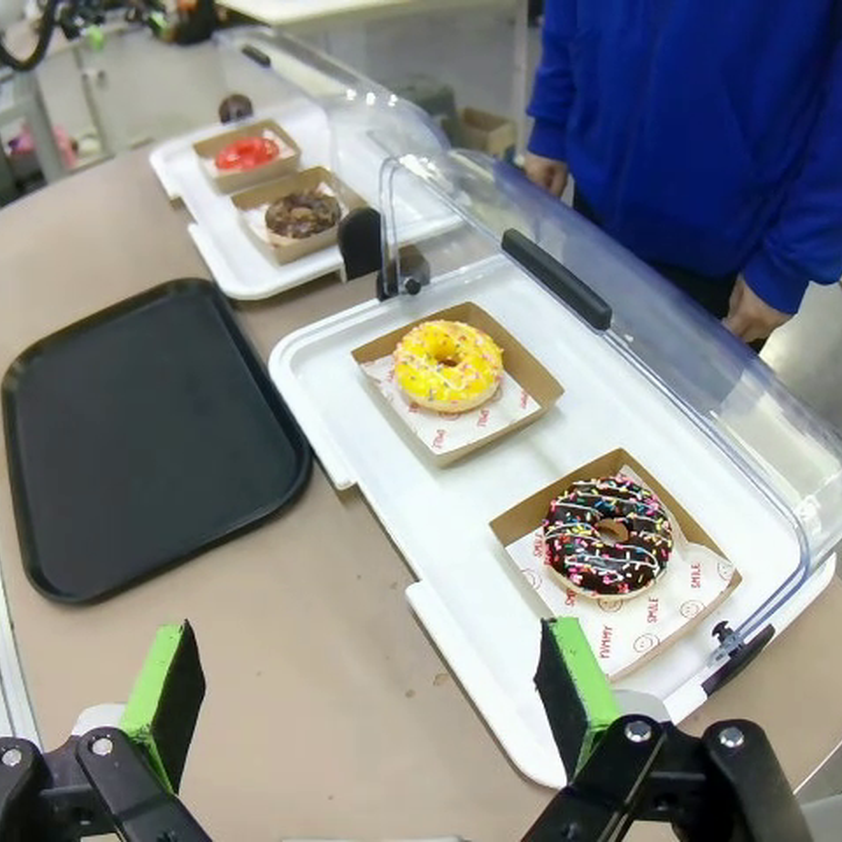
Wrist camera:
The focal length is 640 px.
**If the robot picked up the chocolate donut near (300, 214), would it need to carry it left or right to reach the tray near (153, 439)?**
left

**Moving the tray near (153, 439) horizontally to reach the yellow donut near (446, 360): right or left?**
right

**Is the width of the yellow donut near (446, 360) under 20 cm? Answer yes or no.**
yes

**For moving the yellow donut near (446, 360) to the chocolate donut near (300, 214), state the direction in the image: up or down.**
up

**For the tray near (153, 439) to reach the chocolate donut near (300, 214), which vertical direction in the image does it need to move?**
up

